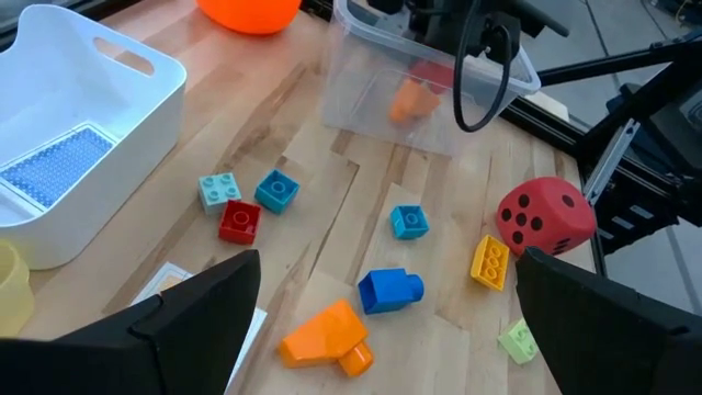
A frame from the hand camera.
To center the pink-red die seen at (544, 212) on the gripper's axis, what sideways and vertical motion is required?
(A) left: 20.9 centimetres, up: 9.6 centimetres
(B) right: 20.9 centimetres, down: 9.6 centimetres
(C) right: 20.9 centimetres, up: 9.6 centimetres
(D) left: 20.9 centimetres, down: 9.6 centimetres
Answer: B
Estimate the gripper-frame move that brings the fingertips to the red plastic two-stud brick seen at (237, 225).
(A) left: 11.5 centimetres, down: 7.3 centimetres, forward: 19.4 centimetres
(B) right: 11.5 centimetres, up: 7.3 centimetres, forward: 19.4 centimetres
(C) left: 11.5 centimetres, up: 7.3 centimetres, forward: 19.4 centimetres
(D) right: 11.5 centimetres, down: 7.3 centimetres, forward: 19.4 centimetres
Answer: A
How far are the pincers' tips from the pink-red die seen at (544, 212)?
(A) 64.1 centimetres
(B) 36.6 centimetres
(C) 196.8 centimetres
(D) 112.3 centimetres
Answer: B
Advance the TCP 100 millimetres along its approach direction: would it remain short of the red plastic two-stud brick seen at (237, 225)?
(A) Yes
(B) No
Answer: A
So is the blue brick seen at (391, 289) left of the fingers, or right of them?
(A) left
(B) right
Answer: B
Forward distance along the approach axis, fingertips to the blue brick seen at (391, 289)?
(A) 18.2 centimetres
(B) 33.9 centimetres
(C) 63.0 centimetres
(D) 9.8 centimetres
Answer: A
